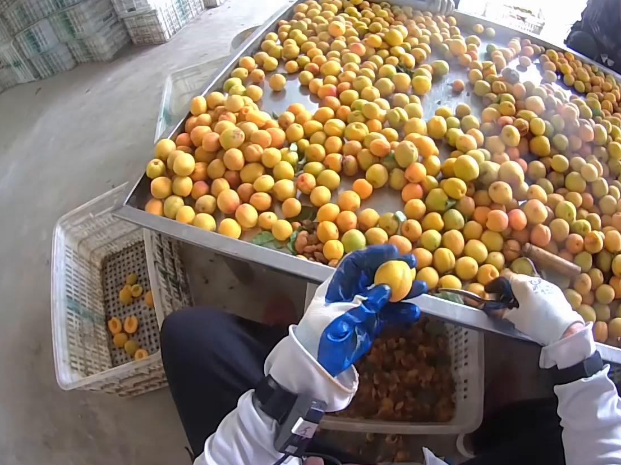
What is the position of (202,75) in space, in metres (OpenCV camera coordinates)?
(-0.398, -0.578, 1.121)

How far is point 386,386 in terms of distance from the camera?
2.235 ft

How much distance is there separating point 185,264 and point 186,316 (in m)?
0.601

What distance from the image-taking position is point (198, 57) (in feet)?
5.062

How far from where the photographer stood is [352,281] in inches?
14.75

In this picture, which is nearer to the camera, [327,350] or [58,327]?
[327,350]

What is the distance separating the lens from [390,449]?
706 mm

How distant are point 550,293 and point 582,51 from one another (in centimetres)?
117.5

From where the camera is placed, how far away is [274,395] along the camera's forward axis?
0.338 meters

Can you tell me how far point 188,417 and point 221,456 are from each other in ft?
0.366

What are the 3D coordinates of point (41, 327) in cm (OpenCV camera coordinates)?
(-96.7, 30.8, 91.2)

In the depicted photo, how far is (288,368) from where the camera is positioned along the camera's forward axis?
0.341 metres

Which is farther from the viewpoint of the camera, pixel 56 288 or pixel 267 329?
pixel 56 288

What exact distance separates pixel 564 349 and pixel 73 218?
3.868 ft

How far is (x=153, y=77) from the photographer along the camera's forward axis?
5.058ft

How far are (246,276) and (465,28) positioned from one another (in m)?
1.057

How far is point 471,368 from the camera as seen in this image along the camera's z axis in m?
0.590

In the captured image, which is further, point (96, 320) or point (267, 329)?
point (96, 320)

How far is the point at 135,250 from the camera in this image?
106.7 centimetres

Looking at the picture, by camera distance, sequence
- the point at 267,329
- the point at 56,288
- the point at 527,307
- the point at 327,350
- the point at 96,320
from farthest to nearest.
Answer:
the point at 96,320, the point at 56,288, the point at 267,329, the point at 527,307, the point at 327,350

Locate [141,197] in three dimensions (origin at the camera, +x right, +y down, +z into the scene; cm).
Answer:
(-35.5, -7.9, 65.7)

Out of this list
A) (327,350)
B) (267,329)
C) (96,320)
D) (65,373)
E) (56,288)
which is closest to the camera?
(327,350)

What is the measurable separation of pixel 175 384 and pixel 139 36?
212.7cm
